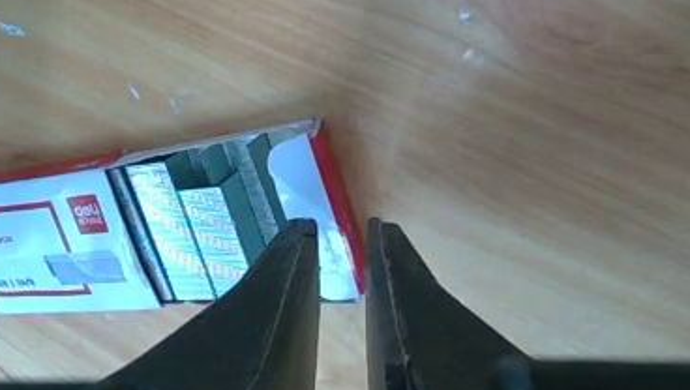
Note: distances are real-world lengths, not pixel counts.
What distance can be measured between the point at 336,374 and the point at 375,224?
0.070m

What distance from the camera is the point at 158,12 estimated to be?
0.173 meters

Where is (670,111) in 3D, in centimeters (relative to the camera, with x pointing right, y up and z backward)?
(5.6, 1.4, -13.7)

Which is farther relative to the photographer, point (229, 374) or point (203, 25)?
point (203, 25)

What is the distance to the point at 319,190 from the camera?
165mm

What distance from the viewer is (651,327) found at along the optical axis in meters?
0.157

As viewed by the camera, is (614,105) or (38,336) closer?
(614,105)

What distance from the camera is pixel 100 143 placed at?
7.83 inches

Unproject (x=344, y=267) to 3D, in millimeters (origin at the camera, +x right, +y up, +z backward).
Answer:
(0, -15, -172)

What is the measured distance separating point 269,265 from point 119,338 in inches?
5.09

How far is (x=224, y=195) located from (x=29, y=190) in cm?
5.7

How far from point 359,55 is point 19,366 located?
16.8 cm

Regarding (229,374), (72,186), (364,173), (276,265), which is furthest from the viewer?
(72,186)

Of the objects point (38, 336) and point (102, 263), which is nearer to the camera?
point (102, 263)

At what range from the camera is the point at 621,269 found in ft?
0.505

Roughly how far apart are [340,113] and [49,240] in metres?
0.088

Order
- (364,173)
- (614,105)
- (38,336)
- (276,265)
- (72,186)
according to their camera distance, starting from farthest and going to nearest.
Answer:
(38,336), (72,186), (364,173), (614,105), (276,265)

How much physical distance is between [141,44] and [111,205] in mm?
39

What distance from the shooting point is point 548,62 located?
0.142 metres

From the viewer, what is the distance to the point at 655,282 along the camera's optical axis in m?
0.152

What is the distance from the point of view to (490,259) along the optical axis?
6.53 inches

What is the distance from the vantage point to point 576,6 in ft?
0.443

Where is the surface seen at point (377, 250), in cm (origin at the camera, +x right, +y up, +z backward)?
(0.5, -0.8, -12.2)
